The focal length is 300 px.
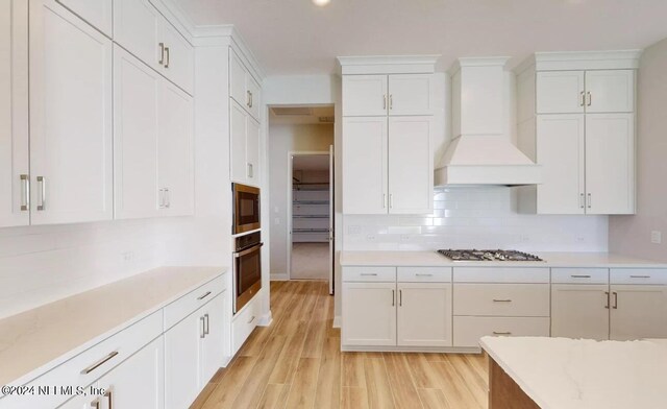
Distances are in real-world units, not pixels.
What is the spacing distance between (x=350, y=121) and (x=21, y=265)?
2531 mm

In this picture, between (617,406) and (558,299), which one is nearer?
(617,406)

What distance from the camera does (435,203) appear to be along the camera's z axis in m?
3.30

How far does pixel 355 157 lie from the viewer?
301 centimetres

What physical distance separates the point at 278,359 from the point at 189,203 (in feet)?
5.08

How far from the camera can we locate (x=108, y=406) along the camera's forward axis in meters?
1.26

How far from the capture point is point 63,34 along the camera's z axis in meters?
1.32

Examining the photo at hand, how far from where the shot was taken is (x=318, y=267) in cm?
671

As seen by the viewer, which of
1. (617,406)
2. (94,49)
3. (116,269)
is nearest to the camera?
(617,406)

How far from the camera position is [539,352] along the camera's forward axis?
105 centimetres

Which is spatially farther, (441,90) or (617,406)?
(441,90)

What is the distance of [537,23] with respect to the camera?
239 cm

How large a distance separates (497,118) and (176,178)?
2947mm

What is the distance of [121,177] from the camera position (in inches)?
65.5

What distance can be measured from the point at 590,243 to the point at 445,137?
1.88m

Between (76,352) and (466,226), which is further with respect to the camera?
(466,226)

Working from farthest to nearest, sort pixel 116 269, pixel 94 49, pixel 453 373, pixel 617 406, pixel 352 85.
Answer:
pixel 352 85, pixel 453 373, pixel 116 269, pixel 94 49, pixel 617 406

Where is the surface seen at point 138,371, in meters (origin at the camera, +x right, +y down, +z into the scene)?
(-0.93, 0.79, 1.44)

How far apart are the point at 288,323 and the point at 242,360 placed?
867mm

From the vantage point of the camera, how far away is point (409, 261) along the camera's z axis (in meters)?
2.76

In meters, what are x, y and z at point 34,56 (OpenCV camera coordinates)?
(-1.16, -0.57, 1.18)

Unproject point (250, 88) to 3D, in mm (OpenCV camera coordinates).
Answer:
(-821, -1151, 3014)

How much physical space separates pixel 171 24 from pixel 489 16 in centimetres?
234
